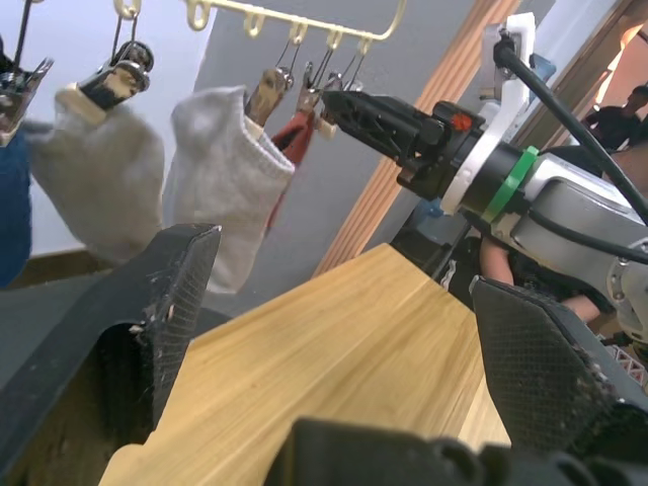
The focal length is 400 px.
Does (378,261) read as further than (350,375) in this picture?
Yes

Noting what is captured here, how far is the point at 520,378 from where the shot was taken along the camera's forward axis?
81 mm

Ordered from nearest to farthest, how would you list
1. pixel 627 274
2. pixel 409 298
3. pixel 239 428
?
pixel 627 274
pixel 239 428
pixel 409 298

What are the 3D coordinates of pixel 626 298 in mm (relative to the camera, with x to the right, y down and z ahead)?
(177, 31, 226)

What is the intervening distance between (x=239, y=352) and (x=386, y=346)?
179mm

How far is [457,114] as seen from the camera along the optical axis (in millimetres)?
234

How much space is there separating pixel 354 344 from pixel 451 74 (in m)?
0.351

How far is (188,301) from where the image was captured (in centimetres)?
7.6

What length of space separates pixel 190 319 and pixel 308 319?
0.404 metres

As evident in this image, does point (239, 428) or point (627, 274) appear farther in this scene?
point (239, 428)

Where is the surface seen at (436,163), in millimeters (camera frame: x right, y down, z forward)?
(70, -49, 239)

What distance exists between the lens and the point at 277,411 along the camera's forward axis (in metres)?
0.351

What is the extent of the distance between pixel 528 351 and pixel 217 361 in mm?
343

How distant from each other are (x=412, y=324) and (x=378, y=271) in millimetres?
126

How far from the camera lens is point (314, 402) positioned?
371 mm

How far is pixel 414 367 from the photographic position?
0.460 m

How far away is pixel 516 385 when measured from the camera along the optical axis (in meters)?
0.083

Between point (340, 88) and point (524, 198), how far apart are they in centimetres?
13.2

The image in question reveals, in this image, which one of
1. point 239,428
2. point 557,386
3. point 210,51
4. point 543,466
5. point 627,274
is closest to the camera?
point 543,466

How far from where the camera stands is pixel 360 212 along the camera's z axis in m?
0.588

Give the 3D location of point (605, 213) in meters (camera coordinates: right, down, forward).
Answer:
(0.154, -0.017, 0.210)

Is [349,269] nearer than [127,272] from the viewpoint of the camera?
No

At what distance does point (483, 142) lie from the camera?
22.9 cm
